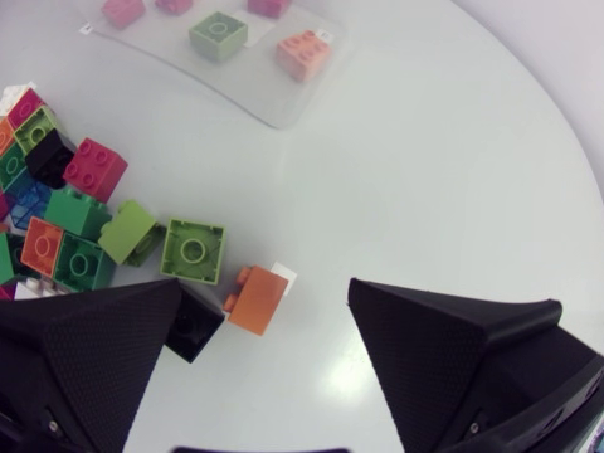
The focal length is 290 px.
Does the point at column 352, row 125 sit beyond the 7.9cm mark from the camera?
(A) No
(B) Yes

B

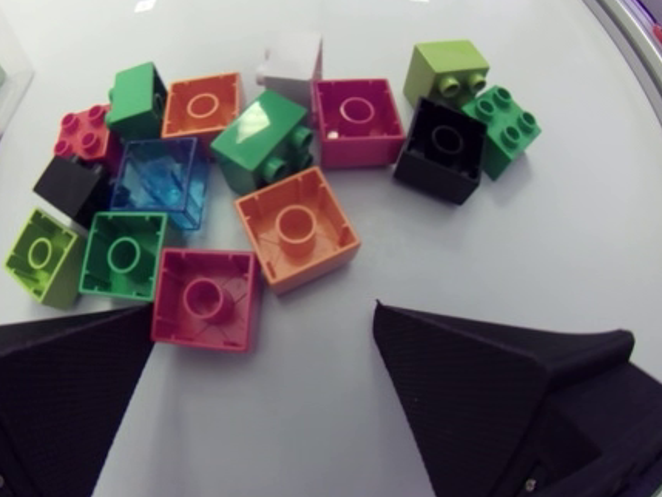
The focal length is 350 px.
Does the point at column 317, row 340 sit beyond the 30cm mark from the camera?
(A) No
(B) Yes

A

